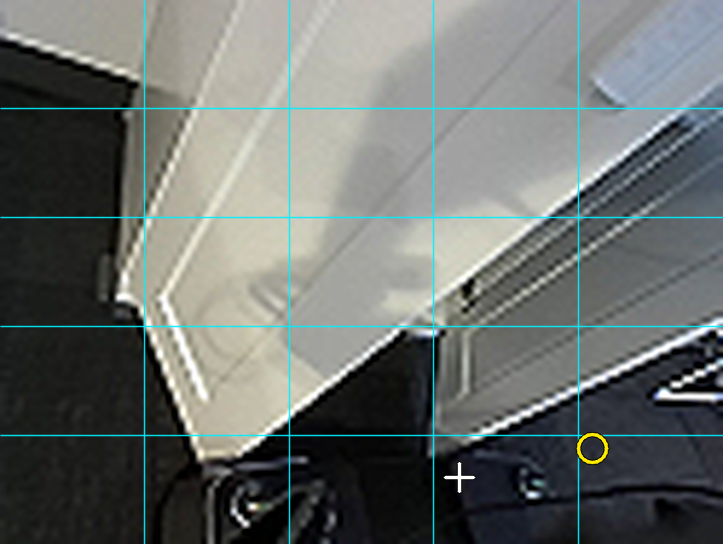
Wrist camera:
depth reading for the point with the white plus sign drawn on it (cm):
88.4
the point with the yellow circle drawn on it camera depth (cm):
146.5
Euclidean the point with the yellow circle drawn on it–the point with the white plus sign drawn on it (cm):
78.7
